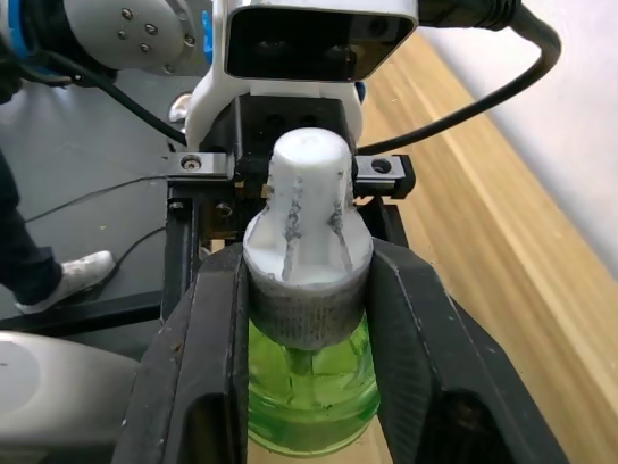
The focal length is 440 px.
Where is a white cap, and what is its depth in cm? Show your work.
Location: (308, 246)
Endpoints: (308, 129), (308, 349)
Span in pixels = 349 - 129 = 220 px
Real span ≈ 4.4 cm
Distance from the camera = focal length * real span / span in pixels = 440 * 4.4 / 220 = 8.8 cm
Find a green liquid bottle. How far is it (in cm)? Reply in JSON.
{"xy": [314, 399], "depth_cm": 10.2}
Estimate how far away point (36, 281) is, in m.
1.035
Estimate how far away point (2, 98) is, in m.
0.262
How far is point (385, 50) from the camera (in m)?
0.111
